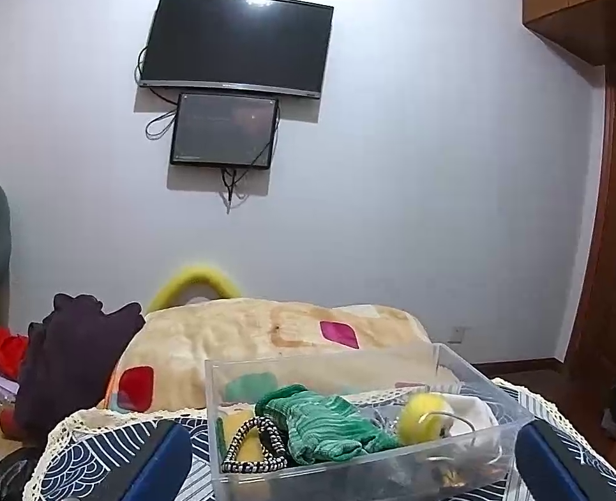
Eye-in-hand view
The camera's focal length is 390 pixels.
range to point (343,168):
1637 mm
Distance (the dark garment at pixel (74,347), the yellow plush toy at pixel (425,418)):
691 mm
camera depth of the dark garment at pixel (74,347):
663 mm
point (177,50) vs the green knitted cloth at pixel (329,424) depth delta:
1109 mm
